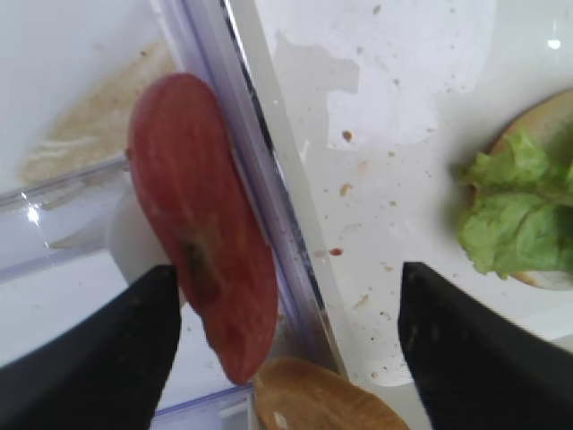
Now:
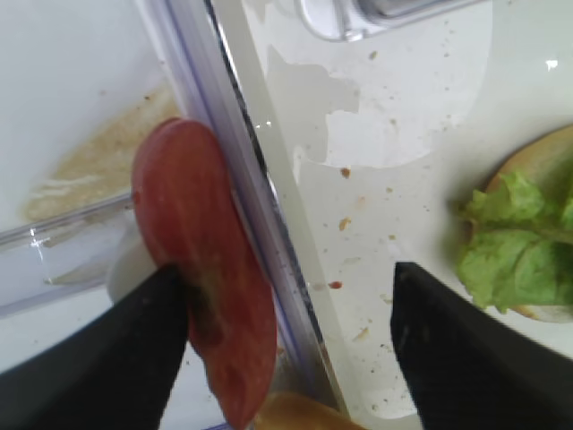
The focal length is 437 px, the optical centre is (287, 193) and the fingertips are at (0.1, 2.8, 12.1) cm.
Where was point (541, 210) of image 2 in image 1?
[545, 171]
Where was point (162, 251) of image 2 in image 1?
[155, 207]
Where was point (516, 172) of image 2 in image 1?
[521, 132]
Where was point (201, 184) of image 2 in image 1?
[196, 139]
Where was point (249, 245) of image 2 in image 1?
[249, 206]
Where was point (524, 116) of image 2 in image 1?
[530, 77]
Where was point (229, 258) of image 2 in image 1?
[227, 217]
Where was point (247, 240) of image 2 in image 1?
[247, 200]
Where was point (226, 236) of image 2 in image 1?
[225, 191]
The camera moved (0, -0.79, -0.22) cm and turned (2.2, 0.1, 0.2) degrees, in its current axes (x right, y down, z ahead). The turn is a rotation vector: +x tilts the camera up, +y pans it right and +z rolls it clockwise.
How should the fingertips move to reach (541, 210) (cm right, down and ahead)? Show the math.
In image 1: (545, 171)
Lens distortion: small
Corrected for the turn = (545, 171) rotated by (-2.2, -0.1, -0.2) degrees = (544, 187)
Disparity in y = 187 - 210 = -23 px
Pixels from centre = 187 - 193 = -6 px
Depth = (focal length * move down - pixels from centre * move ahead) / disparity = (437 * (-0.79) - (-6) * (-0.22)) / (-23) = (-345.23 - 1.32) / (-23) = -346.55 / (-23) = 15.1 cm
Right of the camera = (x - centre x) * depth / focal length = (541 - 287) * 15.1 / 437 = 8.8 cm
Down from the camera = (y - centre y) * depth / focal length = (210 - 193) * 15.1 / 437 = 0.6 cm
From the fingertips = (right, down, depth) - fingertips = (8.8, 0.6, 15.1) - (0.1, 2.8, 12.1) = (8.7, -2.2, 3.0) cm
Between the fingers? no
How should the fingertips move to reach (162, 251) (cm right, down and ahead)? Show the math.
In image 1: (155, 207)
Lens distortion: small
Corrected for the turn = (155, 207) rotated by (-2.2, -0.1, -0.2) degrees = (154, 224)
Disparity in y = 224 - 251 = -27 px
Pixels from centre = 224 - 193 = 31 px
Depth = (focal length * move down - pixels from centre * move ahead) / disparity = (437 * (-0.79) - 31 * (-0.22)) / (-27) = (-345.23 - (-6.82)) / (-27) = -338.41 / (-27) = 12.5 cm
Right of the camera = (x - centre x) * depth / focal length = (162 - 287) * 12.5 / 437 = -3.6 cm
Down from the camera = (y - centre y) * depth / focal length = (251 - 193) * 12.5 / 437 = 1.7 cm
From the fingertips = (right, down, depth) - fingertips = (-3.6, 1.7, 12.5) - (0.1, 2.8, 12.1) = (-3.7, -1.1, 0.4) cm
Between the fingers? maybe
